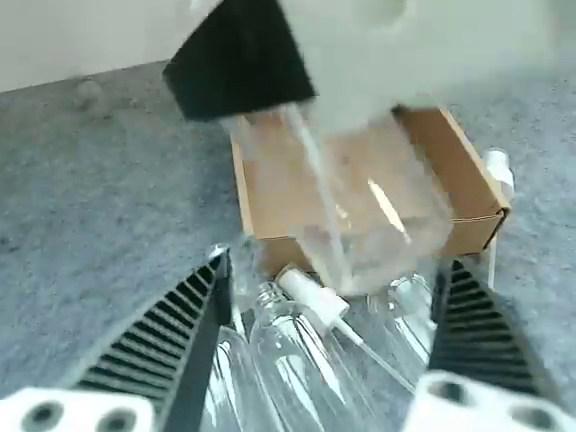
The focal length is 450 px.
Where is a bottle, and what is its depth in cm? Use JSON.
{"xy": [317, 396], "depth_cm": 23.3}
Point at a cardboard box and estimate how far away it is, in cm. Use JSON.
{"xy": [479, 202], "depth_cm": 27.8}
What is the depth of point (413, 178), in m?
0.329
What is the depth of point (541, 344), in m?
0.245
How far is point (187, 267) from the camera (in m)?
0.289
